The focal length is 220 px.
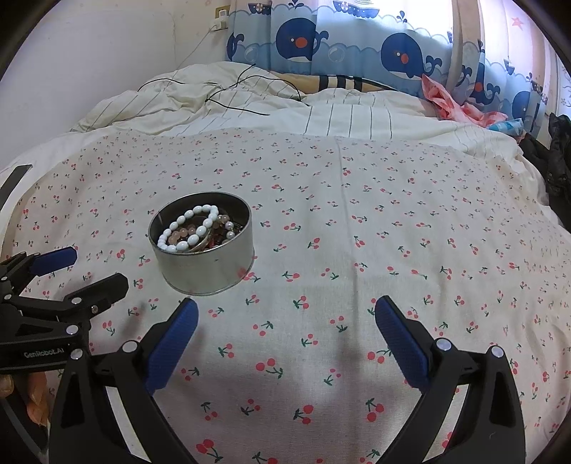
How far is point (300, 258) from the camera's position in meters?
0.201

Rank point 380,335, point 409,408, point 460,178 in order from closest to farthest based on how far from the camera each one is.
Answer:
1. point 409,408
2. point 380,335
3. point 460,178

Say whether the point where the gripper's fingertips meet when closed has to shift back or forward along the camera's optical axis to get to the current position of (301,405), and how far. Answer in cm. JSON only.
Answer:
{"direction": "back", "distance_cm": 1.8}

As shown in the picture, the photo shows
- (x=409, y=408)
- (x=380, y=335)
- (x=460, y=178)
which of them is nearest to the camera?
(x=409, y=408)

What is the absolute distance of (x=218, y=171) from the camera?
329mm

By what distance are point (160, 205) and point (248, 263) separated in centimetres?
16.7

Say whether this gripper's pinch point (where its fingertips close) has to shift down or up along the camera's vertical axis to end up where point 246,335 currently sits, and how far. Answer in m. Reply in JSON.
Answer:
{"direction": "down", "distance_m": 0.033}

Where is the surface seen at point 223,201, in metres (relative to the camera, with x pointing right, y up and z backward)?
(-0.065, 0.039, -0.219)

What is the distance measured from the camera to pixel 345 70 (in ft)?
2.409

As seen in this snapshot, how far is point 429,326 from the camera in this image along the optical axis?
142mm

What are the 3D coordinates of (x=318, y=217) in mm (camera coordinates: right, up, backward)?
(35, 24, -236)

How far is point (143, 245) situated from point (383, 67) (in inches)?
42.29

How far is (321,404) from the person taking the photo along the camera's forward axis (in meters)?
0.110

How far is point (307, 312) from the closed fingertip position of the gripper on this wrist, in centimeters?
3.7

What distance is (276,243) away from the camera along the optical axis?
0.733 feet

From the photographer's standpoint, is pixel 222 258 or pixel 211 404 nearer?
pixel 211 404

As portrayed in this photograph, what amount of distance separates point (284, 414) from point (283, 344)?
52 mm

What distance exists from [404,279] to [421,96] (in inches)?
40.48

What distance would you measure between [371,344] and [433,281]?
0.294 feet

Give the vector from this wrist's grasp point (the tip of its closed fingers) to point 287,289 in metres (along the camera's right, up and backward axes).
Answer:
(0.000, -0.004, -0.045)

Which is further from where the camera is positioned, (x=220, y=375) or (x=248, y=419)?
(x=220, y=375)

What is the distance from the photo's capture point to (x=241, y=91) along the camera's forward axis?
65.6cm

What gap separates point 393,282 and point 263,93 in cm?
84.3

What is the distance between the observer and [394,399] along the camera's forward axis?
10.3 centimetres

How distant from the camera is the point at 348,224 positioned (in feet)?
0.741

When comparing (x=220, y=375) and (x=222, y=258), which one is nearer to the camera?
(x=220, y=375)

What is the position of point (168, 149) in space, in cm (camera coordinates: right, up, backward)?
(-28.9, 22.1, -44.8)
